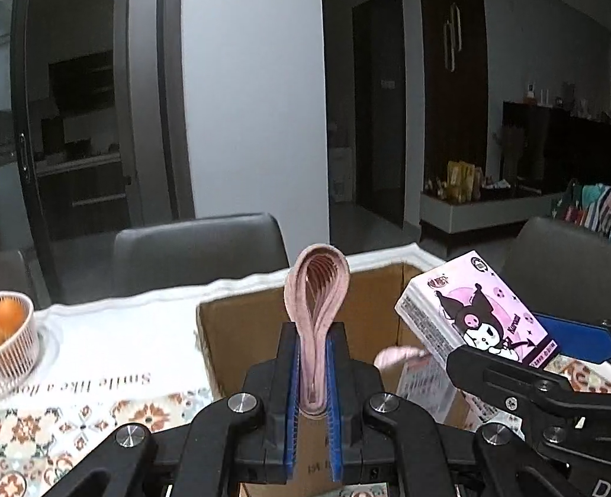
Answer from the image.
1. From where this photo was taken, how far away is the surface at column 9, row 175 in feet? Tell me briefly.
The surface at column 9, row 175 sits about 7.3ft away.
2. From where this photo was taken, how far away is the surface at column 199, row 250 in feet? Tell me briefly.
The surface at column 199, row 250 sits about 2.3ft away.
3. From where this photo was taken, how far away is the surface at column 114, row 361 in feet? Tell me briefly.
The surface at column 114, row 361 sits about 1.5ft away.
4. From where this photo was taken, how far away is the surface at column 587, row 446 in feet? Tell me briefly.
The surface at column 587, row 446 sits about 0.2ft away.
5. From where this photo was taken, how far away is the surface at column 66, row 23 in feet? Tell me briefly.
The surface at column 66, row 23 sits about 7.6ft away.
6. From where this photo was taken, how far away is the surface at column 34, row 100 in feet? Tell me briefly.
The surface at column 34, row 100 sits about 8.3ft away.
7. Please report the distance between the lens and the surface at column 399, row 192. In feet, please. Tell me briefly.
9.9ft or so.
8. What's the as-the-crow-flies distance from the surface at column 399, row 192 to the surface at column 66, row 23 in feet? Tell me briefly.
~11.4ft
